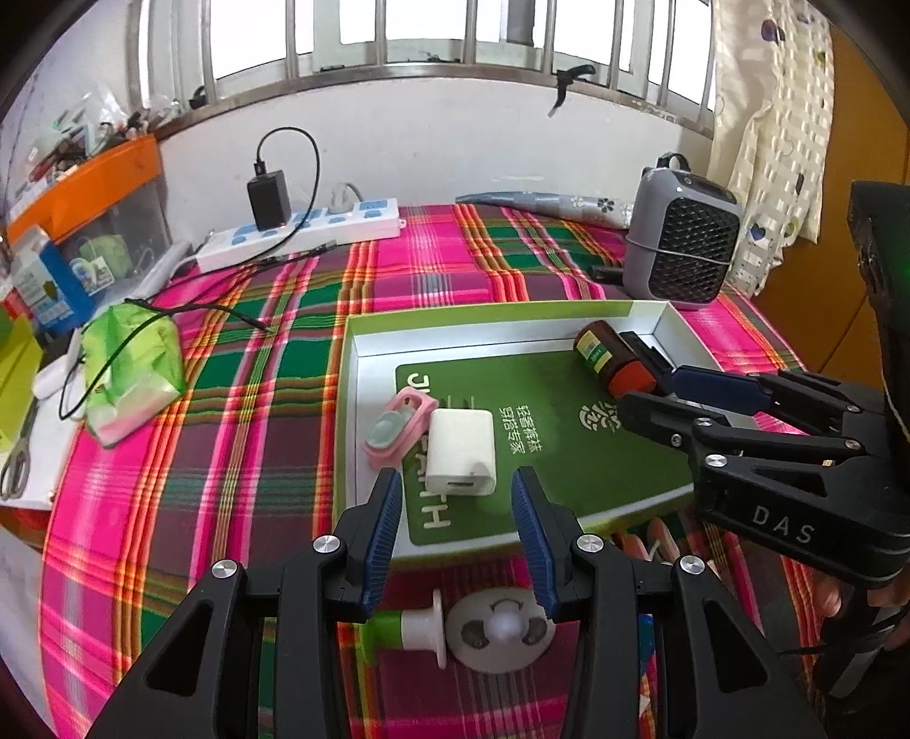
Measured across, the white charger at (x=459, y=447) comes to 3.2 centimetres.
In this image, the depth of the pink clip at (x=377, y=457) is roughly 16.2 centimetres.
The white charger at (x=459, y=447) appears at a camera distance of 16.3 centimetres.
